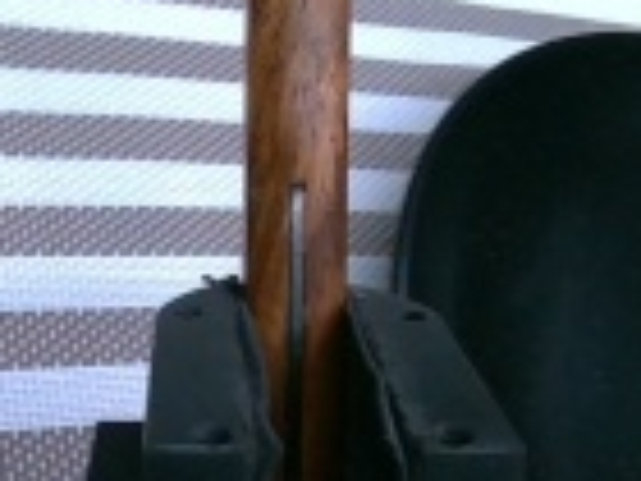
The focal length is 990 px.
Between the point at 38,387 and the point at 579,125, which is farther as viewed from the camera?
the point at 579,125

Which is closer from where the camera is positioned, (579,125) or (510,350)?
(510,350)

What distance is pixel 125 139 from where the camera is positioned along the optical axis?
0.207m

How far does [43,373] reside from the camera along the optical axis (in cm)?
17.0

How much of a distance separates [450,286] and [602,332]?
0.141ft

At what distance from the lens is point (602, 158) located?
0.812ft

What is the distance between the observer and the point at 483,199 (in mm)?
218

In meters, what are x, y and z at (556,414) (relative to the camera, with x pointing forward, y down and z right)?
(0.205, 0.036, 0.047)

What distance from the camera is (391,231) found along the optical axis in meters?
0.227

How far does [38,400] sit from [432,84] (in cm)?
13.8

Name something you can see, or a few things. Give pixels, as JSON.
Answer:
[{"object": "brown wooden handle", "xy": [299, 52]}]

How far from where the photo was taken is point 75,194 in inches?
7.63

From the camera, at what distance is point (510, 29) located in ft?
0.943

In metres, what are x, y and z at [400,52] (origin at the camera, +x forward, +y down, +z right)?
(0.261, -0.047, 0.019)

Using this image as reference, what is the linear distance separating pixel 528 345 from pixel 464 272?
21 mm

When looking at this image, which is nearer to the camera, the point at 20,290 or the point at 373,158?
the point at 20,290

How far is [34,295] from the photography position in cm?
17.8

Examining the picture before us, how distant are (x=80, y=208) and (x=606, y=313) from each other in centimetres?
11.8
